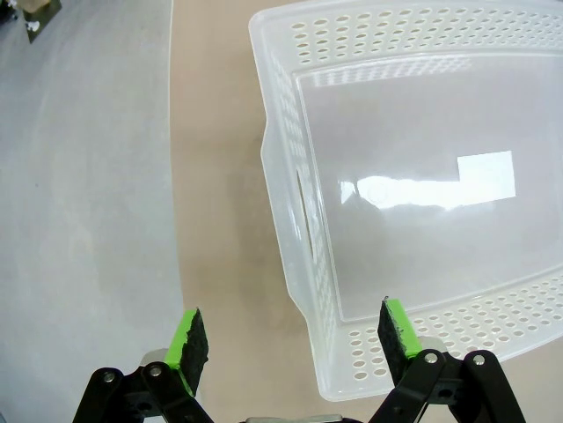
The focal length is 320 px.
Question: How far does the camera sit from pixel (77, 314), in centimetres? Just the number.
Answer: 121.3

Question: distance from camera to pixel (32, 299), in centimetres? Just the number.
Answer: 126.6

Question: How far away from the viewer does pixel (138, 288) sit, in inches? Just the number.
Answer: 44.6

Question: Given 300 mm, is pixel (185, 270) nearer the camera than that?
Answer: yes

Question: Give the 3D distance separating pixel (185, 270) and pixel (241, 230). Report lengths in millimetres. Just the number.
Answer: 57

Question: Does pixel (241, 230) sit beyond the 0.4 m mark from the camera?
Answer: no

